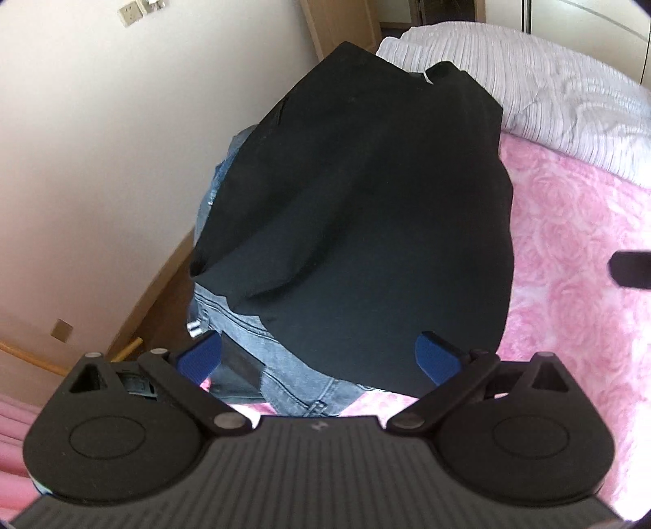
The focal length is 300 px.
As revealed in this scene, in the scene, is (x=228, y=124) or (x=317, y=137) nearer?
(x=317, y=137)

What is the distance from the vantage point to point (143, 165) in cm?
102.5

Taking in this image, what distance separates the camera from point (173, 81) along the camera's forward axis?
973 millimetres

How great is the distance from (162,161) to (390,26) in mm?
3248

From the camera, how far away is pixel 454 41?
0.636 m

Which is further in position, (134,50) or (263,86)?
(263,86)

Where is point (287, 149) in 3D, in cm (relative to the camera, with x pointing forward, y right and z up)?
(26.8, -3.1, 10.4)

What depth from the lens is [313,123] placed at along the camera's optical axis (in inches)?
10.83

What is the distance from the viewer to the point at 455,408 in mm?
65

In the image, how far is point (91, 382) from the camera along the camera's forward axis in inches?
2.84

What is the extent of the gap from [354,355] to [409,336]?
0.169 ft

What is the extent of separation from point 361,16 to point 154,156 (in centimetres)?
171.9

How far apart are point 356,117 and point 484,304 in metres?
0.224

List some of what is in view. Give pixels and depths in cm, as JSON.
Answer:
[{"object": "black garment", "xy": [366, 228], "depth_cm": 24.7}]

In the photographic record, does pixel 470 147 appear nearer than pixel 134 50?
Yes

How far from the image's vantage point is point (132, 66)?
79.4cm

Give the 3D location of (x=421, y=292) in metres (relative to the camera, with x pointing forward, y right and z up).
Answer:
(0.252, 0.088, -0.027)

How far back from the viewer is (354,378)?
0.271 m
